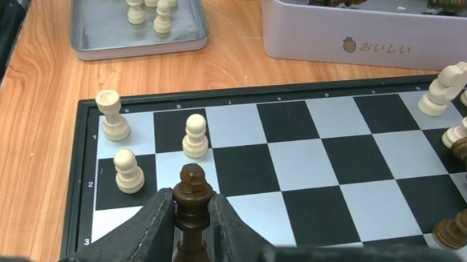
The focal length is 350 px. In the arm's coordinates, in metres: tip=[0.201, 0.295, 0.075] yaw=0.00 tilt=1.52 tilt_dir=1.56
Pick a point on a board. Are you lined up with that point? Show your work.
Board: at (333, 169)
Spot straight below the gripper: (192, 199)
Offset right in the image: about 0.086 m
Offset up in the image: about 0.045 m
Image right, in the arm's axes = (cos(yaw), sin(yaw)) = (cos(0.00), sin(0.00)) = (1.000, 0.000)
Image up, in the arm's axes = (-sin(yaw), cos(yaw)) = (0.000, 1.000)
Move = offset right * image right + offset up * image up = 0.086 * (1.000, 0.000) + 0.045 * (0.000, 1.000) = (0.086, 0.045) m
Goal = tip + move = (0.201, 0.295) + (0.086, 0.045) = (0.287, 0.340) m
Length of the move = sqrt(0.086^2 + 0.045^2) = 0.097 m
Lined up (within 0.02 m)? 0.097 >= 0.02, so no
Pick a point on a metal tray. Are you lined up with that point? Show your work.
Metal tray: at (106, 38)
Spot straight below the gripper: (192, 199)
Offset right in the image: about -0.081 m
Offset up in the image: about 0.195 m
Image right, in the arm's axes = (cos(yaw), sin(yaw)) = (cos(0.00), sin(0.00)) = (1.000, 0.000)
Image up, in the arm's axes = (-sin(yaw), cos(yaw)) = (0.000, 1.000)
Move = offset right * image right + offset up * image up = -0.081 * (1.000, 0.000) + 0.195 * (0.000, 1.000) = (-0.081, 0.195) m
Goal = tip + move = (0.201, 0.295) + (-0.081, 0.195) = (0.120, 0.490) m
Length of the move = sqrt((-0.081)^2 + 0.195^2) = 0.211 m
Lined up (within 0.02 m)? 0.211 >= 0.02, so no
